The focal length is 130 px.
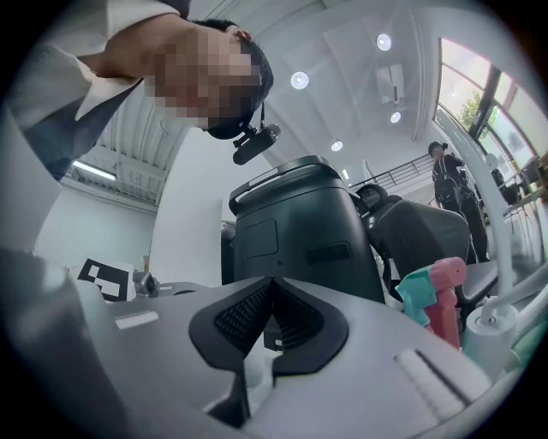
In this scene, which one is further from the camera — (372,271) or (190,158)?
(190,158)

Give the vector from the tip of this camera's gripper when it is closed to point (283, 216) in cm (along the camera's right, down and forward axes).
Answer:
(4.1, -5.5, 33.6)

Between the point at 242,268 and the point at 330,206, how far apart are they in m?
0.390

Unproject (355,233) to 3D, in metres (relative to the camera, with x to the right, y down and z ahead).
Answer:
(0.241, 0.049, 0.344)

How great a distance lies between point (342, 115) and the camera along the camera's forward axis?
4.105 m

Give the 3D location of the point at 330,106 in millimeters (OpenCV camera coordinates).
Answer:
(2183, -4222, 3832)

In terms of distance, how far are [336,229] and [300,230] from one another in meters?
0.106

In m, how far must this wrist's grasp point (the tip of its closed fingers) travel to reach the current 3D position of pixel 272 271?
0.315

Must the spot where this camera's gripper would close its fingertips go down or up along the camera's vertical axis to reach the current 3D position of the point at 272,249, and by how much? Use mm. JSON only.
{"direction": "down", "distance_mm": 54}

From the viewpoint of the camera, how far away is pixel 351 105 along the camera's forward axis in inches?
144.41

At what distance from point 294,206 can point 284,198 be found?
0.054 m

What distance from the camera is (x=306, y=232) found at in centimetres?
38.7

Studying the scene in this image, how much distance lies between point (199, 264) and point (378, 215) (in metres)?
0.961

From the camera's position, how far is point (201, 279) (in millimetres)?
382

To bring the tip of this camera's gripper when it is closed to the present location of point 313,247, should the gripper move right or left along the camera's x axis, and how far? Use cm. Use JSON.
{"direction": "right", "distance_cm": 12.3}

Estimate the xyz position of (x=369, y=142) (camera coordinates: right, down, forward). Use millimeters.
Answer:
(4381, -3406, 4662)

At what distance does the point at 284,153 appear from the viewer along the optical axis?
609.5 cm

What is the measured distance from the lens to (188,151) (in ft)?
1.582

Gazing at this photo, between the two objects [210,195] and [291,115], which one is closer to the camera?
[210,195]

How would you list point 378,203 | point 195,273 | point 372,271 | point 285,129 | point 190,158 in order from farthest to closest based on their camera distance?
1. point 285,129
2. point 378,203
3. point 190,158
4. point 195,273
5. point 372,271

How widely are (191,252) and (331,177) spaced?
555mm

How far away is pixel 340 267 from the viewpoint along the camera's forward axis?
1.026ft

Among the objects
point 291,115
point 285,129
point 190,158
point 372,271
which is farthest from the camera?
point 285,129

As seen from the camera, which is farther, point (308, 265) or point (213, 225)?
point (213, 225)

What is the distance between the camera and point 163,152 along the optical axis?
174.5cm

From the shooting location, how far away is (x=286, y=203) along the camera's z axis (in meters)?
0.457

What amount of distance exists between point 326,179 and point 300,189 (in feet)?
0.323
